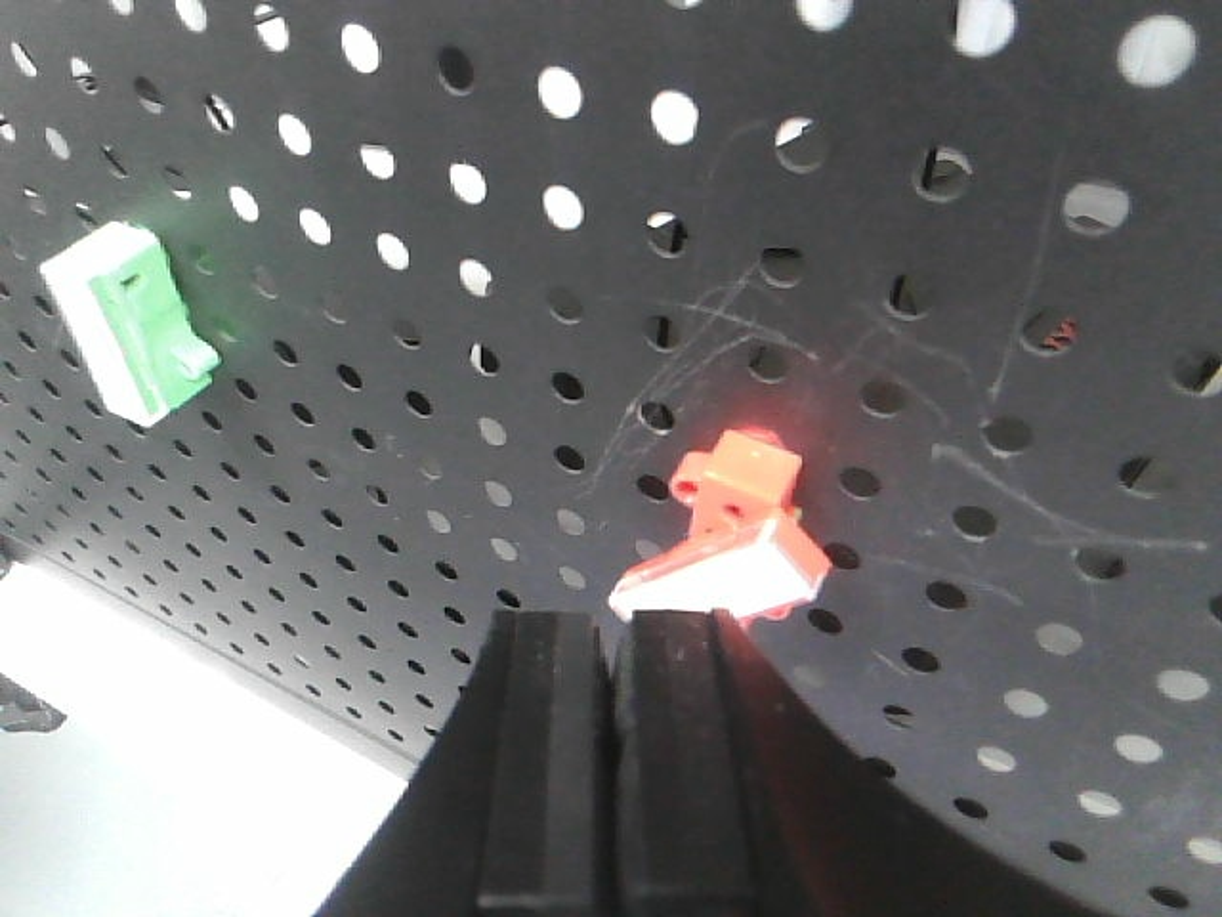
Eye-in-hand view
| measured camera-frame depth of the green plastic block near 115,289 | 7 inches. |
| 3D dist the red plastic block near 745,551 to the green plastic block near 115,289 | 5 inches. |
